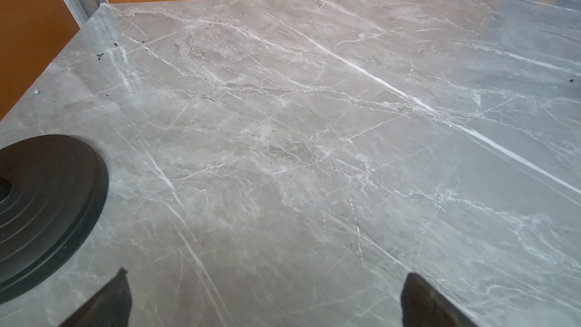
Sideways distance, fingertips to the black microphone stand at 4,223? Answer in a sentence.
To line the gripper up with the black microphone stand at 4,223, it needs to move 0.163 meters left.

Quick one: depth of the black microphone stand at 4,223? Answer in a sentence.
From the viewpoint of this photo, the black microphone stand at 4,223 is 0.171 meters away.

